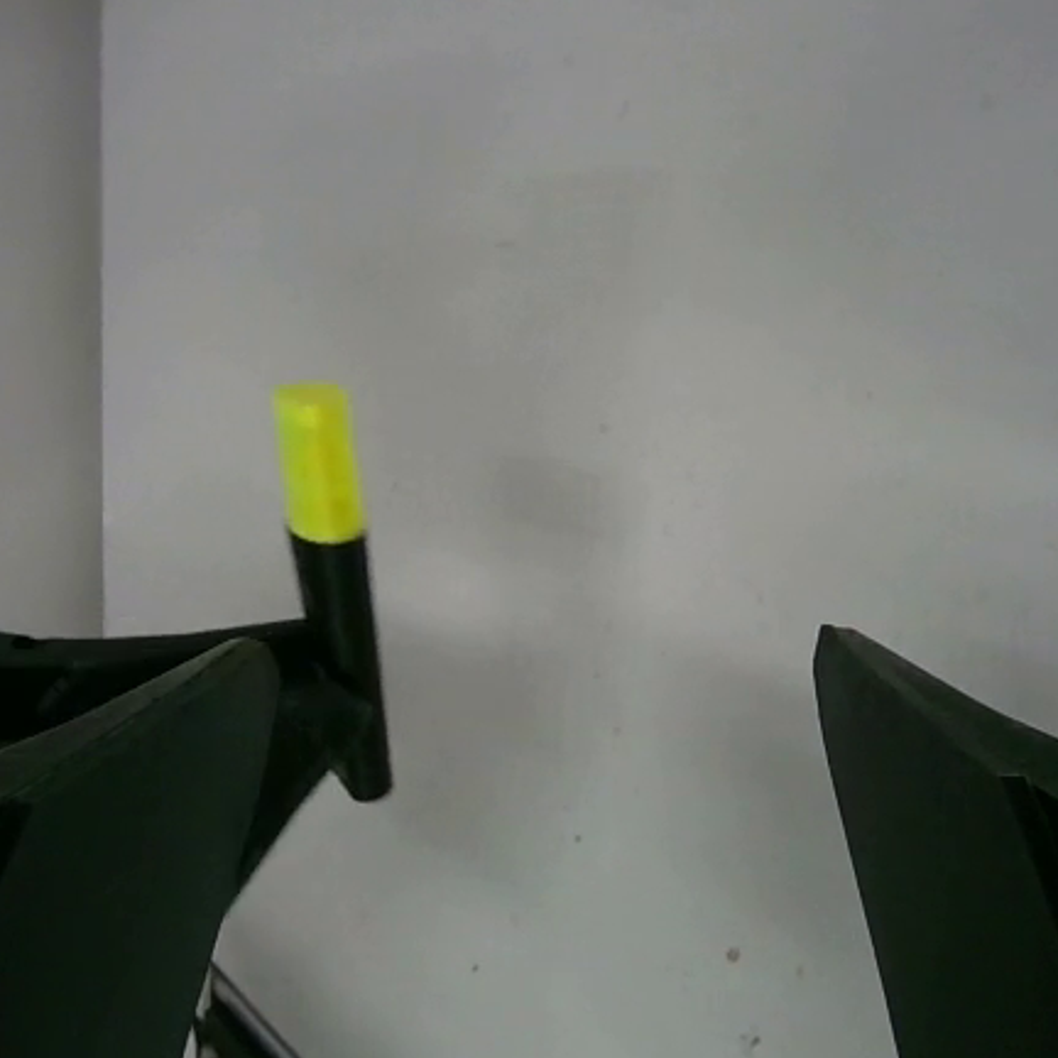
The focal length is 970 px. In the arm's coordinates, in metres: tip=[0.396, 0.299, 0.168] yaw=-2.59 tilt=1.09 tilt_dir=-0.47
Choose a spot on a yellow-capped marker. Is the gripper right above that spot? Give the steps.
Yellow-capped marker: pixel (324, 515)
Where the gripper would land: (942, 595)
Offset right in the image ≈ -0.081 m
Offset up in the image ≈ 0.021 m
Image right, in the arm's axes = (cos(yaw), sin(yaw)) = (cos(-2.59), sin(-2.59)) = (-0.852, -0.524)
Image up, in the arm's axes = (-sin(yaw), cos(yaw)) = (0.524, -0.852)
Move = offset right × image right + offset up × image up = -0.081 × (-0.852, -0.524) + 0.021 × (0.524, -0.852) = (0.080, 0.025) m
Target = tip + move = (0.396, 0.299) + (0.080, 0.025) = (0.476, 0.324) m
Length of the move = √(0.080² + 0.025²) = 0.084 m
Lined up (within 0.02 m)? 0.084 ≥ 0.02, so no
